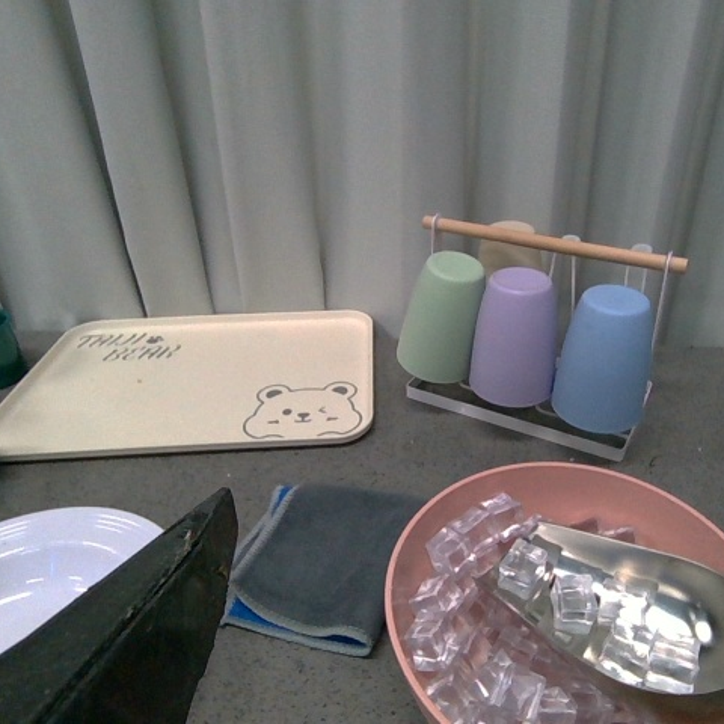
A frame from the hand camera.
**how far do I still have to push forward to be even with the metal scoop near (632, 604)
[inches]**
5.3

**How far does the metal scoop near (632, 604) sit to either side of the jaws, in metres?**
right 0.103

